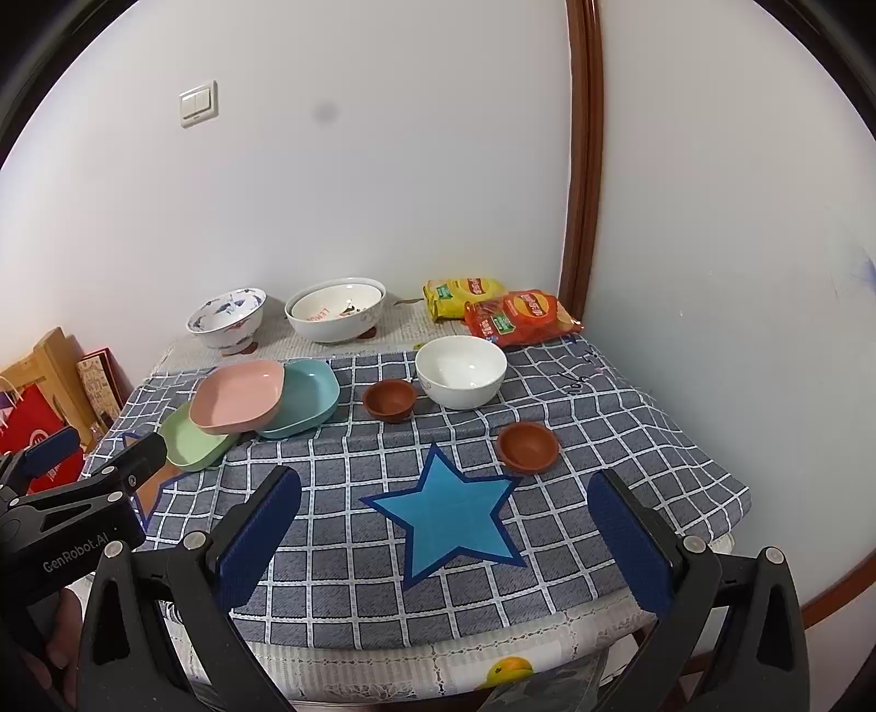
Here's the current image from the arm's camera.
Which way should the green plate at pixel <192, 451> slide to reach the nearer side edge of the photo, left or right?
left
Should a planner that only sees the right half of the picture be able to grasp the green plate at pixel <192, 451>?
no
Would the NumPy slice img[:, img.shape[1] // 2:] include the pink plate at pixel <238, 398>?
no
